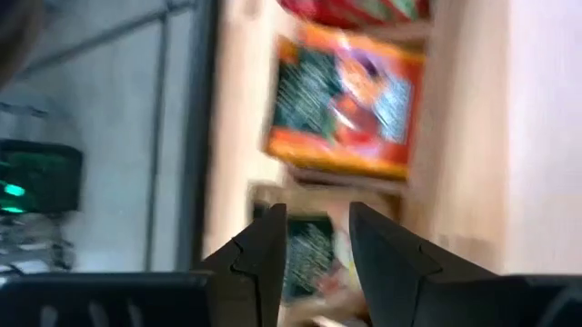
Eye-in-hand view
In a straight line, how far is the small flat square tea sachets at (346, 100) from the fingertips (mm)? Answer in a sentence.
Measured from the fingertips, the small flat square tea sachets at (346, 100) is 63 millimetres away.
